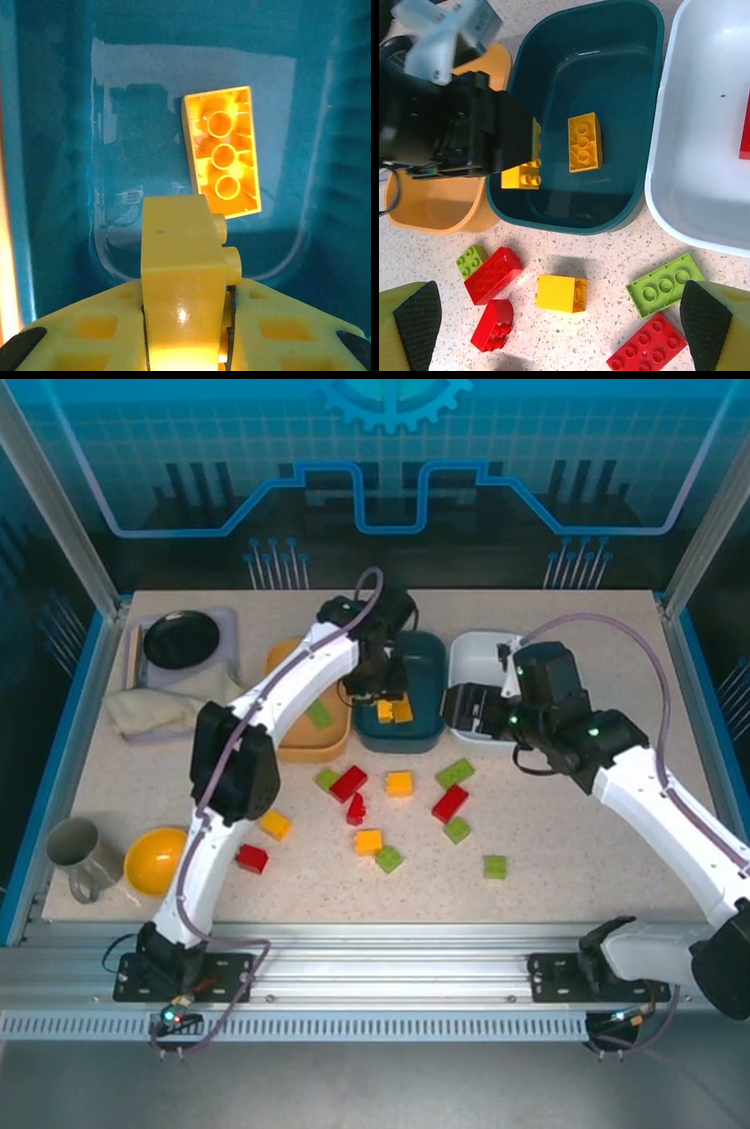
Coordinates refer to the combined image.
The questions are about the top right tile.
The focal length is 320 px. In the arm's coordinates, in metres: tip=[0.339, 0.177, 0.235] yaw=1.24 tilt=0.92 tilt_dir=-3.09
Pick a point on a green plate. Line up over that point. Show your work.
Green plate: at (663, 284)
Where the gripper would land: (669, 300)
Gap right in the picture ≈ -0.004 m
Gap up in the picture ≈ 0.014 m
Picture right, in the arm's axes = (cos(yaw), sin(yaw)) = (cos(1.24), sin(1.24)) = (0.325, 0.946)
Picture up, in the arm's axes = (-sin(yaw), cos(yaw)) = (-0.946, 0.325)
Move = gap right × picture right + gap up × picture up = -0.004 × (0.325, 0.946) + 0.014 × (-0.946, 0.325) = (-0.015, 0.001) m
Goal = tip + move = (0.339, 0.177) + (-0.015, 0.001) = (0.324, 0.178) m
Distance to move = √((-0.015)² + 0.001²) = 0.015 m
Already lined up (within 0.02 m)? 0.015 < 0.02, so yes
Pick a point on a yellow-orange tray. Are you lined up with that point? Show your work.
Yellow-orange tray: at (433, 213)
Where the gripper would land: (669, 300)
Gap right in the picture ≈ -0.301 m
Gap up in the picture ≈ 0.116 m
Picture right, in the arm's axes = (cos(yaw), sin(yaw)) = (cos(1.24), sin(1.24)) = (0.325, 0.946)
Picture up, in the arm's axes = (-sin(yaw), cos(yaw)) = (-0.946, 0.325)
Move = gap right × picture right + gap up × picture up = -0.301 × (0.325, 0.946) + 0.116 × (-0.946, 0.325) = (-0.208, -0.247) m
Goal = tip + move = (0.339, 0.177) + (-0.208, -0.247) = (0.131, -0.070) m
Distance to move = √((-0.208)² + (-0.247)²) = 0.323 m
Lined up (within 0.02 m)? 0.323 ≥ 0.02, so no
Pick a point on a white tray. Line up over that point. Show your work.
White tray: at (701, 169)
Where the gripper would land: (669, 300)
Gap right in the picture ≈ 0.044 m
Gap up in the picture ≈ 0.116 m
Picture right, in the arm's axes = (cos(yaw), sin(yaw)) = (cos(1.24), sin(1.24)) = (0.325, 0.946)
Picture up, in the arm's axes = (-sin(yaw), cos(yaw)) = (-0.946, 0.325)
Move = gap right × picture right + gap up × picture up = 0.044 × (0.325, 0.946) + 0.116 × (-0.946, 0.325) = (-0.095, 0.079) m
Goal = tip + move = (0.339, 0.177) + (-0.095, 0.079) = (0.244, 0.256) m
Distance to move = √((-0.095)² + 0.079²) = 0.124 m
Already lined up (within 0.02 m)? 0.124 ≥ 0.02, so no
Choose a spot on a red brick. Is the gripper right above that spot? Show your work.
Red brick: at (491, 274)
Where the gripper would land: (669, 300)
Gap right in the picture ≈ -0.184 m
Gap up in the picture ≈ 0.029 m
Picture right, in the arm's axes = (cos(yaw), sin(yaw)) = (cos(1.24), sin(1.24)) = (0.325, 0.946)
Picture up, in the arm's axes = (-sin(yaw), cos(yaw)) = (-0.946, 0.325)
Move = gap right × picture right + gap up × picture up = -0.184 × (0.325, 0.946) + 0.029 × (-0.946, 0.325) = (-0.087, -0.165) m
Goal = tip + move = (0.339, 0.177) + (-0.087, -0.165) = (0.252, 0.012) m
Distance to move = √((-0.087)² + (-0.165)²) = 0.187 m
Lined up (within 0.02 m)? 0.187 ≥ 0.02, so no
